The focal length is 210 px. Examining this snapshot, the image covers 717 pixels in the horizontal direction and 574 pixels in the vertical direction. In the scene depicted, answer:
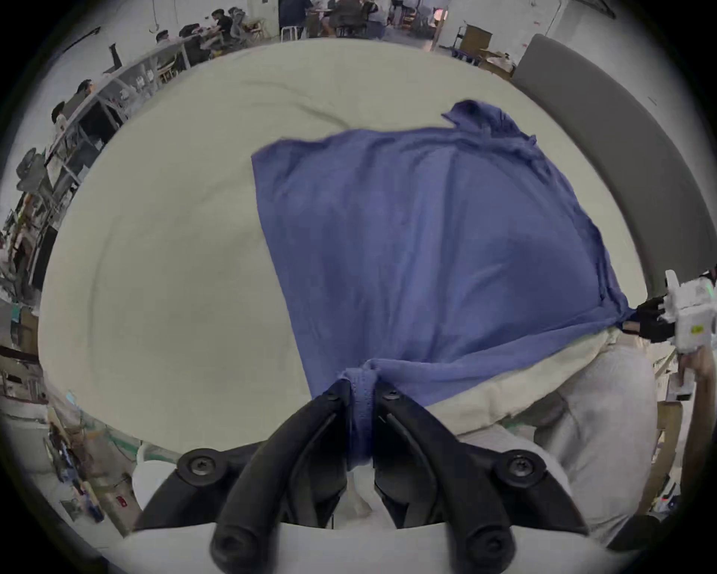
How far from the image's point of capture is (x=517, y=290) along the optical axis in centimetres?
18.5

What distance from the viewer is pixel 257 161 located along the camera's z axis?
20.5cm

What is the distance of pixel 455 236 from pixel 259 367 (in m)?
0.214

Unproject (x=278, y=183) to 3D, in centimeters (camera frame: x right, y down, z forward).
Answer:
(-8.6, -11.1, 19.9)

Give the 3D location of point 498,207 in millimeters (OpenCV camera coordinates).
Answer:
(172, -99, 213)

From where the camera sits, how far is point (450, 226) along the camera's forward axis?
7.74 inches

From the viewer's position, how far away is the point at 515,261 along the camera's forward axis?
19.4 centimetres

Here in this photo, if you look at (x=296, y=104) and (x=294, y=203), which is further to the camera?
(x=296, y=104)

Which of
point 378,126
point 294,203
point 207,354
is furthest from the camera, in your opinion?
point 378,126

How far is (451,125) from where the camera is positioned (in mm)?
276

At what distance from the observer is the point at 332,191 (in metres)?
0.195

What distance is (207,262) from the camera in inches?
6.51

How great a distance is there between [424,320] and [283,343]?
11.6cm

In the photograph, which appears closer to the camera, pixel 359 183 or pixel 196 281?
pixel 196 281

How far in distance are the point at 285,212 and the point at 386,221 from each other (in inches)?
3.79

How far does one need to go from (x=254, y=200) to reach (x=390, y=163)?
0.519 ft

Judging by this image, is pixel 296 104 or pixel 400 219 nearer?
pixel 400 219

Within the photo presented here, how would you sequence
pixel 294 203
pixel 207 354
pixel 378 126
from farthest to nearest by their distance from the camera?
pixel 378 126
pixel 294 203
pixel 207 354

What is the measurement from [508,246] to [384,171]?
16.3cm

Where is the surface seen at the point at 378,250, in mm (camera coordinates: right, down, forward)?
(17, -33, 185)

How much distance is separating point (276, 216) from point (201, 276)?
9.2cm

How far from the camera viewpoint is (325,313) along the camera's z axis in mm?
165

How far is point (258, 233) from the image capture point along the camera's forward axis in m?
0.182
